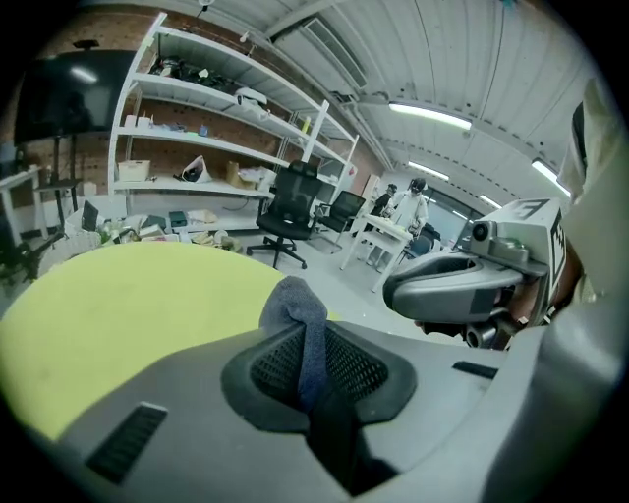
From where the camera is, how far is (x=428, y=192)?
4.374 meters

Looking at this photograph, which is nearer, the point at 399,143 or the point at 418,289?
the point at 418,289

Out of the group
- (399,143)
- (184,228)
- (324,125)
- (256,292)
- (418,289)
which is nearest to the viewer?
(418,289)

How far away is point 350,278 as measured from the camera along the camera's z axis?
1.931 m

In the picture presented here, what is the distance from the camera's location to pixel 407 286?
3.40 inches

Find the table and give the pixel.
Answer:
[118,294]

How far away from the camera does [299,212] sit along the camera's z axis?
1756 mm

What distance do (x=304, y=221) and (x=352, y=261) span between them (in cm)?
111.6

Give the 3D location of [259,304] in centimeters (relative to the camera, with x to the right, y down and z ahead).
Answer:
(-9.2, 9.2, 23.3)

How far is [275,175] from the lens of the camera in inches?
68.27

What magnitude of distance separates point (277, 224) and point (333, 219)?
1336mm

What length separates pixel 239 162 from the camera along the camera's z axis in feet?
5.971

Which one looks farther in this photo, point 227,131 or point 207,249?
point 227,131

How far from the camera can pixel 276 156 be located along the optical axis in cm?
217.3

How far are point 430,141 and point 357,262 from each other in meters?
3.472

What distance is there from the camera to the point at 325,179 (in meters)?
2.466

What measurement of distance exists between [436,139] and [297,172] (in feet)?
11.167

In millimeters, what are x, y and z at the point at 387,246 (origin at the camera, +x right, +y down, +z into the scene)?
(859, -38, 1652)

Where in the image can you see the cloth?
[296,307]
